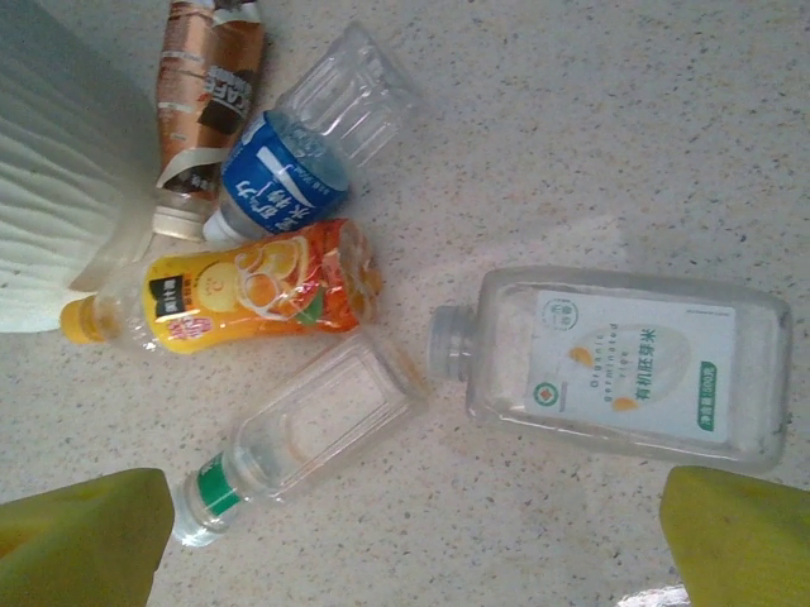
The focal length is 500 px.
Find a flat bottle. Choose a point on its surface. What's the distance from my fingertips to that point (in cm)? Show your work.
Where the fingertips would meet: at (414, 492), depth ≈ 9.3 cm
Flat bottle: at (622, 367), depth ≈ 22.8 cm
Forward = object depth - fingertip depth = 22.8 - 9.3 = 13.5 cm
Right of the fingertips ≈ 9.8 cm
Down from the fingertips ≈ -0.7 cm
Straight-line distance = √(forward² + right² + down²) = √(13.5² + 9.8² + (-0.7)²) = 16.7 cm
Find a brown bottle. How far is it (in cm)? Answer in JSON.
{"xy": [209, 76], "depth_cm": 30.9}
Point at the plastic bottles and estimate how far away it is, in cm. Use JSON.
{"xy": [247, 292], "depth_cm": 26.9}
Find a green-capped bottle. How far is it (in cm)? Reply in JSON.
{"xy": [311, 436], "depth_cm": 25.3}
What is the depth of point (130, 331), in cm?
29.9
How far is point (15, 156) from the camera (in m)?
0.25
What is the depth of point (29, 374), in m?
0.37
